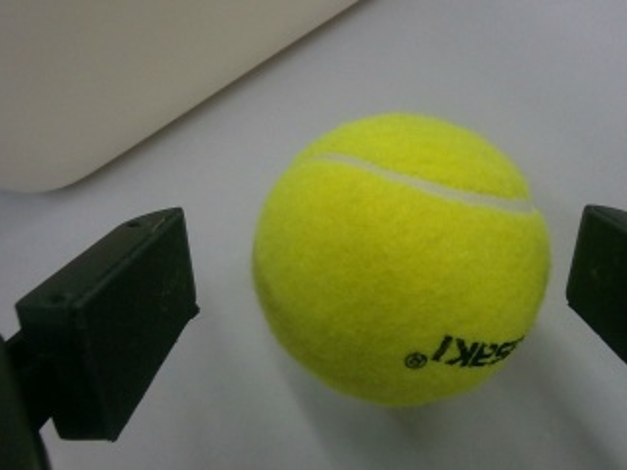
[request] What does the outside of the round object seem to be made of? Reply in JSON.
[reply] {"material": "fuzzy felt"}
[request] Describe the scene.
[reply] A bright yellow-green tennis ball with a pale seam and upside-down black lettering sits on a whitish surface. Dark gripper fingers are visible on the left and right of it. Part of a smooth, cream-coloured object with a rounded corner shows at the top left.
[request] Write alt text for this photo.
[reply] A yellow-green tennis ball on a pale surface between two dark gripper fingers.
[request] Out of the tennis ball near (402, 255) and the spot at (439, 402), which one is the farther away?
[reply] the spot at (439, 402)
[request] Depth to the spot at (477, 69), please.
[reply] approximately 16.4 cm
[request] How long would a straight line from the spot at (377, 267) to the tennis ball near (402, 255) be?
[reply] approximately 0.5 cm
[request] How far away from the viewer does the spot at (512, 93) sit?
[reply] approximately 15.6 cm
